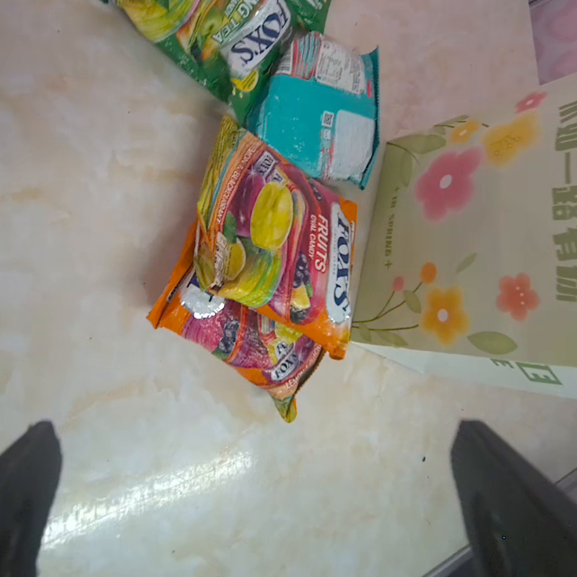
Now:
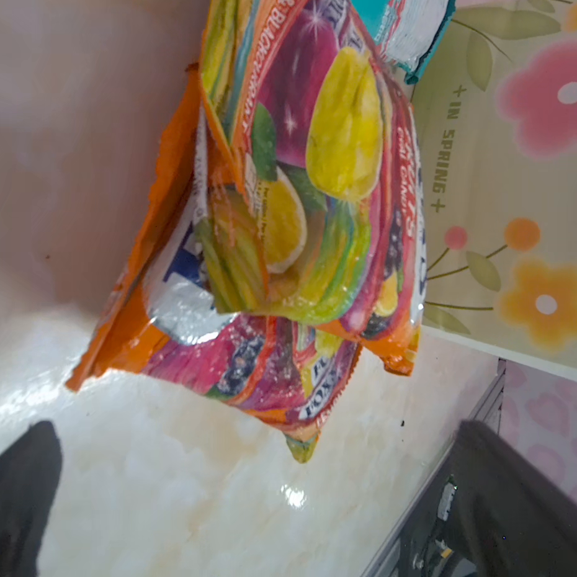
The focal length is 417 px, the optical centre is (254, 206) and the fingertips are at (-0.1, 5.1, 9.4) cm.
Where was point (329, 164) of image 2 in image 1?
[261, 234]
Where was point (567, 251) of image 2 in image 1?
[449, 278]
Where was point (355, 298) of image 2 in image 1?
[274, 294]
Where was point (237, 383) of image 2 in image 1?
[229, 346]
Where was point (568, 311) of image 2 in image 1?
[453, 316]
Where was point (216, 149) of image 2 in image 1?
[202, 230]
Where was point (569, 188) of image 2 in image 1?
[448, 239]
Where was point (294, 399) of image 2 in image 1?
[265, 363]
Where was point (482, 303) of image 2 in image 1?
[413, 323]
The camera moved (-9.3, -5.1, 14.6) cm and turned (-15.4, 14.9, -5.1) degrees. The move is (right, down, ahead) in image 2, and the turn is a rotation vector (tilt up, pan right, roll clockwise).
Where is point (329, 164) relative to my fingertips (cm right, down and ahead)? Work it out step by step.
In image 1: (261, 234)
Lens distortion: small
Without the rotation = (261, 234) rotated by (15.4, -14.9, 5.1) degrees = (152, 115)
Shift in x = 152 - 329 = -177 px
Pixels from centre = 152 - 254 = -102 px
Depth = (focal length * move right - pixels from centre * move ahead) / shift = (417 * (-9.3) - (-102) * 14.6) / (-177) = (-3878.1 - (-1489.2)) / (-177) = -2388.9 / (-177) = 13.5 cm
Right of the camera = (x - centre x) * depth / focal length = (329 - 254) * 13.5 / 417 = 2.4 cm
Down from the camera = (y - centre y) * depth / focal length = (164 - 206) * 13.5 / 417 = -1.4 cm
Offset = (right, down, depth) - fingertips = (2.4, -1.4, 13.5) - (-0.1, 5.1, 9.4) = (2.5, -6.5, 4.1) cm
If I closed now, would that point be between the fingertips? no
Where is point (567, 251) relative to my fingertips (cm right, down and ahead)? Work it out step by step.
In image 1: (449, 278)
Lens distortion: small
Without the rotation = (449, 278) rotated by (15.4, -14.9, 5.1) degrees = (325, 174)
Shift in x = 325 - 567 = -242 px
Pixels from centre = 325 - 254 = 71 px
Depth = (focal length * move right - pixels from centre * move ahead) / shift = (417 * (-9.3) - 71 * 14.6) / (-242) = (-3878.1 - 1036.6) / (-242) = -4914.7 / (-242) = 20.3 cm
Right of the camera ≈ 15.3 cm
Down from the camera ≈ 2.0 cm
Offset = (right, down, depth) - fingertips = (15.3, 2.0, 20.3) - (-0.1, 5.1, 9.4) = (15.4, -3.1, 10.9) cm
If I closed now, would that point be between the fingertips? no
